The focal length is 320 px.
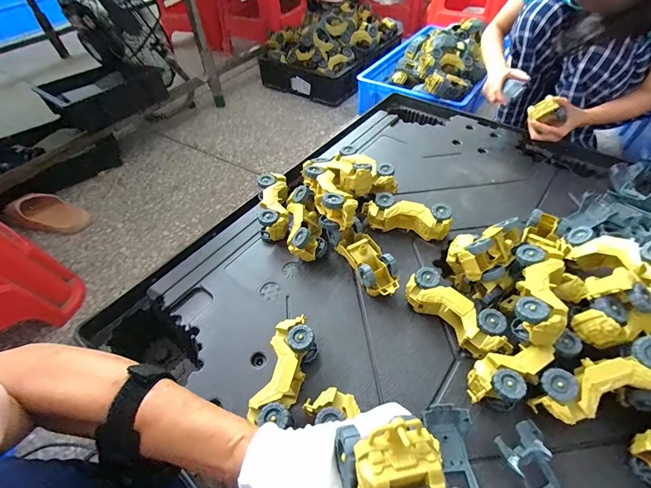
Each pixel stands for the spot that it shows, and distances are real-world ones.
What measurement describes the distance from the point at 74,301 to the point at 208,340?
46.8cm

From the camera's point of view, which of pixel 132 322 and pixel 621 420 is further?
pixel 132 322

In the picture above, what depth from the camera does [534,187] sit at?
2.403 ft

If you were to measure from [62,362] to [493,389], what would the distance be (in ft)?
1.565

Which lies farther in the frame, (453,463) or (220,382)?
(220,382)

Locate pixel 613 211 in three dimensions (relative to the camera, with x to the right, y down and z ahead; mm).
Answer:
(558, -63, 623)

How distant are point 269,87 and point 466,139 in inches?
36.05

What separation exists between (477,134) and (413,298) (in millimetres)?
583

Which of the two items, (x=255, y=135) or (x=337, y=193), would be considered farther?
(x=255, y=135)

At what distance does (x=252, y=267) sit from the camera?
2.078 ft

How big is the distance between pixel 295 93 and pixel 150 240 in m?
0.843

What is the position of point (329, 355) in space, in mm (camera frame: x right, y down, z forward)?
(7, 175, 505)

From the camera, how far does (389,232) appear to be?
0.666m

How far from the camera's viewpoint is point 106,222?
0.957m

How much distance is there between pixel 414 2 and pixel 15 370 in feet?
6.573

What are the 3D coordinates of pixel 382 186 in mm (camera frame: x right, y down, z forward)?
(123, -124, 693)

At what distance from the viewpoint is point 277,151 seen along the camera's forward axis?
3.630 feet

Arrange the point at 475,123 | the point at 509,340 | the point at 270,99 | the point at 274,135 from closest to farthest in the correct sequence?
1. the point at 509,340
2. the point at 475,123
3. the point at 274,135
4. the point at 270,99

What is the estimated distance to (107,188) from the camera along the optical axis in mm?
1089

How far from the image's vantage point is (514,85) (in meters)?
0.722

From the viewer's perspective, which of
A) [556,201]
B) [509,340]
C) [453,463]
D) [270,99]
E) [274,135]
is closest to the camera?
[453,463]

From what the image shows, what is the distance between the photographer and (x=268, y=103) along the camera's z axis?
4.361 feet

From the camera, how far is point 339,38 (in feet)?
4.097
